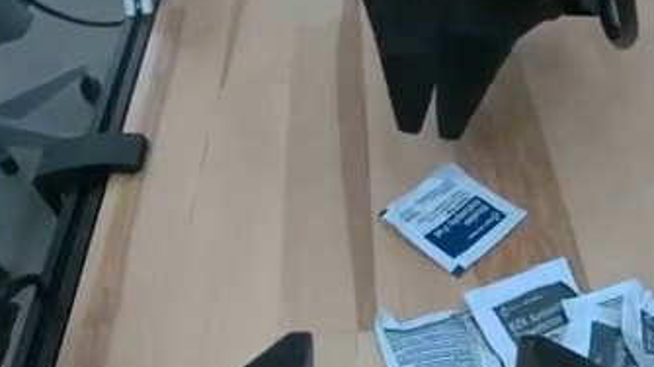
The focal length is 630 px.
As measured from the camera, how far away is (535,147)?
0.32 meters

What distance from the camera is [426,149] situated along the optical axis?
1.072 ft

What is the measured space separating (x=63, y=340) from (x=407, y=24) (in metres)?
0.21

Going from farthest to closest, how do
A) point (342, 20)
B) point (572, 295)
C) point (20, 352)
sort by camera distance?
1. point (342, 20)
2. point (20, 352)
3. point (572, 295)

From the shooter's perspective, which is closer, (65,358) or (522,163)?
(65,358)

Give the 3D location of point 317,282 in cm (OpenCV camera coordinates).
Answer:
(-0.4, 4.5, 28.2)

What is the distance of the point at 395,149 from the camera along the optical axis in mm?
331

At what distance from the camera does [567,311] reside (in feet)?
0.80

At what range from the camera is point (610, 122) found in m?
0.32

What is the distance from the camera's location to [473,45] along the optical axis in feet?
0.99

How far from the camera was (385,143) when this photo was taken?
1.097 feet

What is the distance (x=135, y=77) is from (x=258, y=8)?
0.311 ft

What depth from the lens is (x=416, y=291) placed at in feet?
0.88

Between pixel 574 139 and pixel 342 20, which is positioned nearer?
pixel 574 139

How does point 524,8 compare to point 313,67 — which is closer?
point 524,8

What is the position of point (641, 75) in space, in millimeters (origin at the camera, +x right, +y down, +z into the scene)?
(168, -58, 337)

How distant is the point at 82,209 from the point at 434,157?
18.5cm

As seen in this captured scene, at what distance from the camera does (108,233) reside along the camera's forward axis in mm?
325

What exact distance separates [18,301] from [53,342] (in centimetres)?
3.2

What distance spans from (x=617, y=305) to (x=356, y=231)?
0.12 metres

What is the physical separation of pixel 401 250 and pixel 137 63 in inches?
9.13

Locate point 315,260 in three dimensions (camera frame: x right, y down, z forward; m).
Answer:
(-0.005, 0.036, 0.290)

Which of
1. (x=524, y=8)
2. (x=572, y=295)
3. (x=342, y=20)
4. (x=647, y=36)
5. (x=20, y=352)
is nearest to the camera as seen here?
(x=572, y=295)
